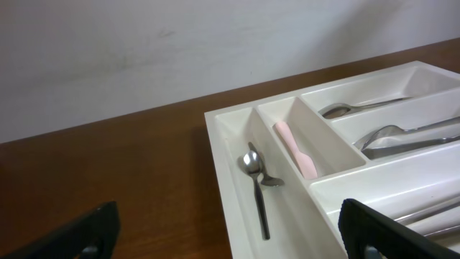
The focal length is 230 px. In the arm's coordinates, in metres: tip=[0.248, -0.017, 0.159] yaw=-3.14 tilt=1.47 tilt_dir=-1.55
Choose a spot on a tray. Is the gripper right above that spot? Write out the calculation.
Tray: pixel (399, 183)
Where the gripper would land: below the image
Gap right in the image ≈ 0.178 m
Gap up in the image ≈ 0.137 m
Image right, in the arm's axes = (cos(yaw), sin(yaw)) = (cos(-3.14), sin(-3.14)) = (-1.000, -0.002)
Image up, in the arm's axes = (-sin(yaw), cos(yaw)) = (0.002, -1.000)
Move = gap right · image right + gap up · image up = 0.178 · (-1.000, -0.002) + 0.137 · (0.002, -1.000) = (-0.178, -0.137) m
New position = tip + move = (0.248, -0.017) + (-0.178, -0.137) = (0.070, -0.154) m
Distance to move = √((-0.178)² + (-0.137)²) = 0.225 m
Lined up (within 0.02 m)? 0.225 ≥ 0.02, so no
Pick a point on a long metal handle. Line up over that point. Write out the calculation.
Long metal handle: pixel (257, 193)
Where the gripper would land: below the image
Gap right in the image ≈ 0.009 m
Gap up in the image ≈ 0.160 m
Image right, in the arm's axes = (cos(yaw), sin(yaw)) = (cos(-3.14), sin(-3.14)) = (-1.000, -0.002)
Image up, in the arm's axes = (-sin(yaw), cos(yaw)) = (0.002, -1.000)
Move = gap right · image right + gap up · image up = 0.009 · (-1.000, -0.002) + 0.160 · (0.002, -1.000) = (-0.009, -0.160) m
New position = tip + move = (0.248, -0.017) + (-0.009, -0.160) = (0.239, -0.177) m
Distance to move = √((-0.009)² + (-0.160)²) = 0.160 m
Lined up before the move (within 0.02 m)? 0.160 ≥ 0.02, so no
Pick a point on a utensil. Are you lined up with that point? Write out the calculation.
Utensil: pixel (251, 159)
Where the gripper would land: below the image
Gap right in the image ≈ 0.007 m
Gap up in the image ≈ 0.207 m
Image right, in the arm's axes = (cos(yaw), sin(yaw)) = (cos(-3.14), sin(-3.14)) = (-1.000, -0.002)
Image up, in the arm's axes = (-sin(yaw), cos(yaw)) = (0.002, -1.000)
Move = gap right · image right + gap up · image up = 0.007 · (-1.000, -0.002) + 0.207 · (0.002, -1.000) = (-0.007, -0.207) m
New position = tip + move = (0.248, -0.017) + (-0.007, -0.207) = (0.241, -0.224) m
Distance to move = √((-0.007)² + (-0.207)²) = 0.207 m
Lined up (within 0.02 m)? 0.207 ≥ 0.02, so no
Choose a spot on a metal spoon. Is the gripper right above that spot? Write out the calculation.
Metal spoon: pixel (334, 111)
Where the gripper would land: below the image
Gap right in the image ≈ 0.172 m
Gap up in the image ≈ 0.326 m
Image right, in the arm's axes = (cos(yaw), sin(yaw)) = (cos(-3.14), sin(-3.14)) = (-1.000, -0.002)
Image up, in the arm's axes = (-sin(yaw), cos(yaw)) = (0.002, -1.000)
Move = gap right · image right + gap up · image up = 0.172 · (-1.000, -0.002) + 0.326 · (0.002, -1.000) = (-0.171, -0.326) m
New position = tip + move = (0.248, -0.017) + (-0.171, -0.326) = (0.077, -0.343) m
Distance to move = √((-0.171)² + (-0.326)²) = 0.368 m
Lined up (within 0.02 m)? 0.368 ≥ 0.02, so no
